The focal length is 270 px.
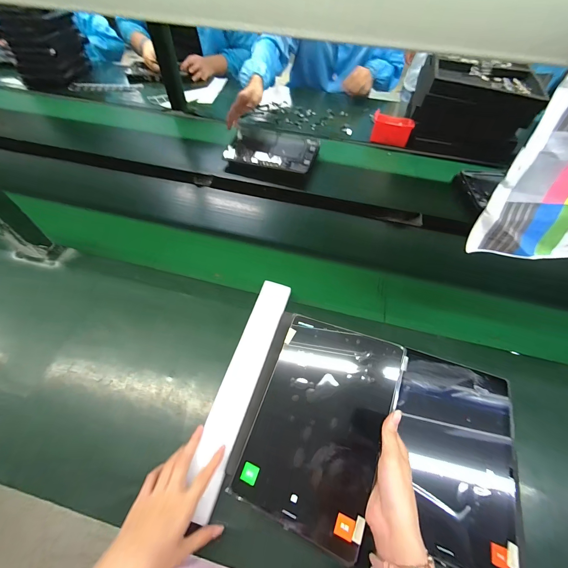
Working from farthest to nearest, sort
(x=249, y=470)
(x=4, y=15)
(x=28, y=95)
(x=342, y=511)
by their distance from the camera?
(x=28, y=95) > (x=4, y=15) > (x=249, y=470) > (x=342, y=511)

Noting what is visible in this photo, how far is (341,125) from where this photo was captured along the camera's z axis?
0.964 metres

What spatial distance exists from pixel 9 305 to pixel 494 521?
821 millimetres

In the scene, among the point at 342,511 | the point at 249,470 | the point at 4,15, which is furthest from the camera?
the point at 4,15

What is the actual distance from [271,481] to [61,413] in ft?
1.049

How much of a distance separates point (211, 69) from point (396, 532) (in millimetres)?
1571

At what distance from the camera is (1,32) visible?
2.907ft

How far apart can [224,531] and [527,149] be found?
522 mm

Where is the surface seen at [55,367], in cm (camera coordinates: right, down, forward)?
(-36.8, 13.4, 44.0)

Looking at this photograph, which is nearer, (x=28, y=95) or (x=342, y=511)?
(x=342, y=511)

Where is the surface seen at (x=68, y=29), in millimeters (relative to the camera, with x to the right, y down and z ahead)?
(-751, -888, 955)

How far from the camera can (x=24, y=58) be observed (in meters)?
0.941

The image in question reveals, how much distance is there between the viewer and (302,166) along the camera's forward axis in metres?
0.793

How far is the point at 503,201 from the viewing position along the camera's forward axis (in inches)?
10.22

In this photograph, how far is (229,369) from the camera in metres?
0.450

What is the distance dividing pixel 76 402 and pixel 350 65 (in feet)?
4.638

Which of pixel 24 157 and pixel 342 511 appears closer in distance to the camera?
pixel 342 511

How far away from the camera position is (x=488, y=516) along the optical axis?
343mm

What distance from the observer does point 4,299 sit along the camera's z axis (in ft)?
1.663

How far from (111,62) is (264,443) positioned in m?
1.730

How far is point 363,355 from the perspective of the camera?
15.41 inches

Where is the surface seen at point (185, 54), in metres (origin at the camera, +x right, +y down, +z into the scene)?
(-0.418, -0.976, 1.165)

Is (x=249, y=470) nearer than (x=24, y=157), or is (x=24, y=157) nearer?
(x=249, y=470)
